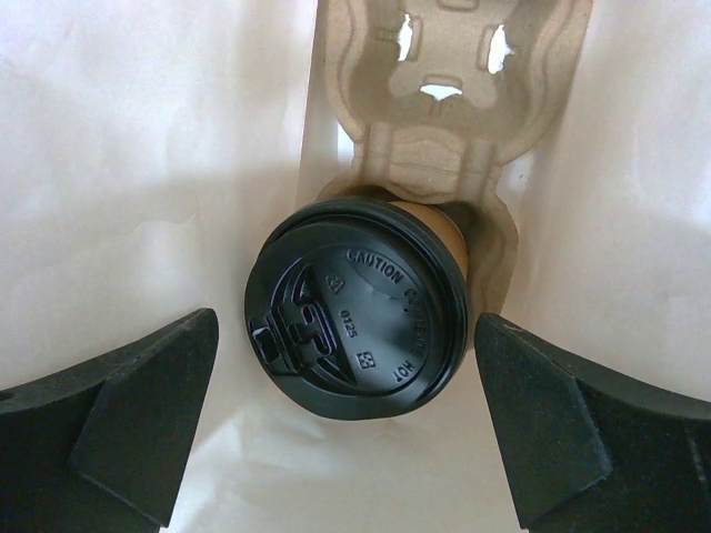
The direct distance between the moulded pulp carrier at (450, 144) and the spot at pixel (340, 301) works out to 7 centimetres.
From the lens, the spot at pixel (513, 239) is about 16 centimetres away.
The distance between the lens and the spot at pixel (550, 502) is 9 centimetres.
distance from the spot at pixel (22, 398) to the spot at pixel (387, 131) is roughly 14 centimetres
